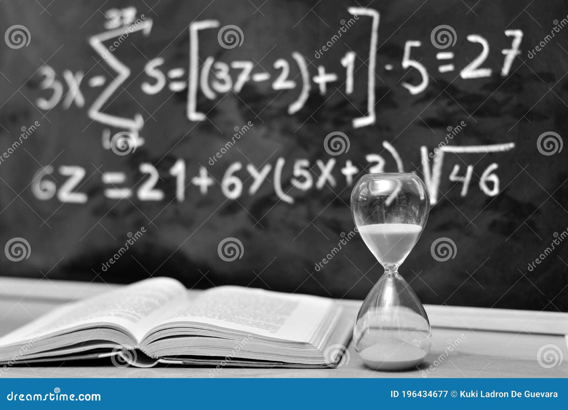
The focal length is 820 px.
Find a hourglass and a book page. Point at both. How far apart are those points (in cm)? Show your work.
Hourglass: at (392, 295), depth ≈ 58.8 cm
Book page: at (253, 312), depth ≈ 65.4 cm
Offset in the image plane ≈ 10.4 cm
Depth offset = 65.4 - 58.8 = 6.6 cm
Straight-line distance = √(offset in the image plane² + depth offset²) = √(10.4² + 6.6²) = 12.3 cm
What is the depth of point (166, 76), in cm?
82.9
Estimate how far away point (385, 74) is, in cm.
77.0
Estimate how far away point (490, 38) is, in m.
0.74
